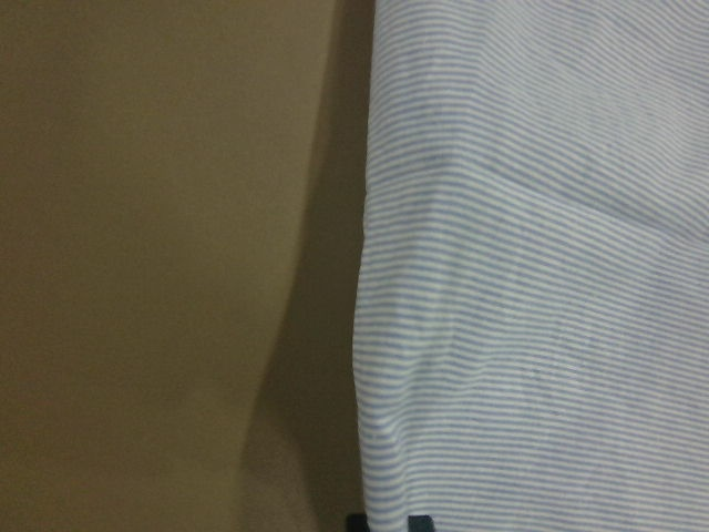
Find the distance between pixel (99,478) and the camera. 16.0 centimetres
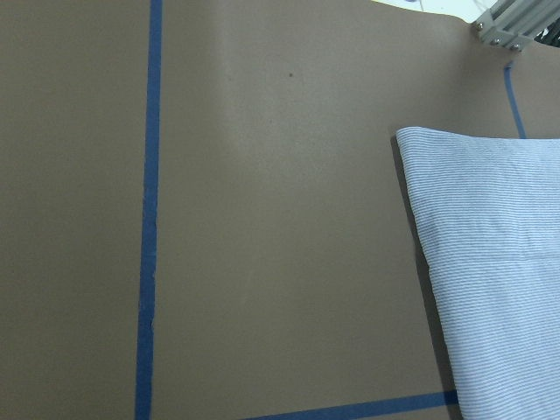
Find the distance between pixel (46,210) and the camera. 26.6 centimetres
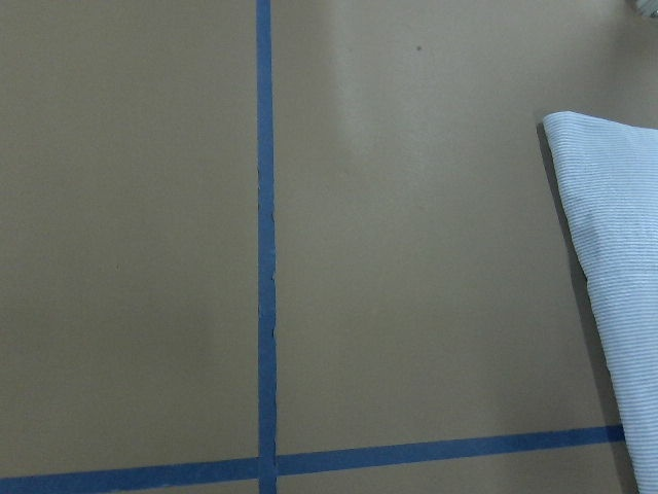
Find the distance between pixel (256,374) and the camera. 25.5 centimetres
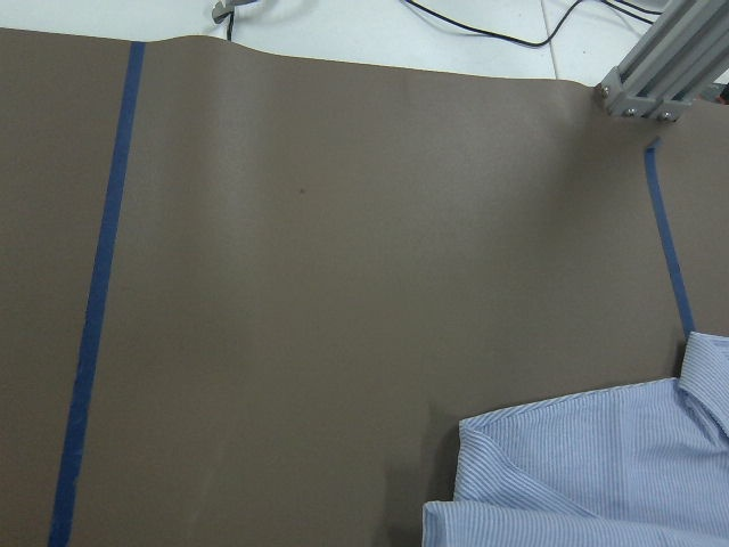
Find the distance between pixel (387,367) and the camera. 32.8 centimetres
